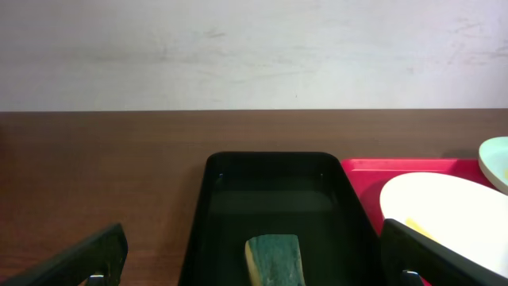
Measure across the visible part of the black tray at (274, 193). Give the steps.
Actual size ≈ 19.2 cm
Opposite edges: (194, 219), (367, 219)
Size in the image = 367 − 194 = 173 px
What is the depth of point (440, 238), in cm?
29.9
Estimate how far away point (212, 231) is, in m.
0.31
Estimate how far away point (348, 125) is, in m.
0.57
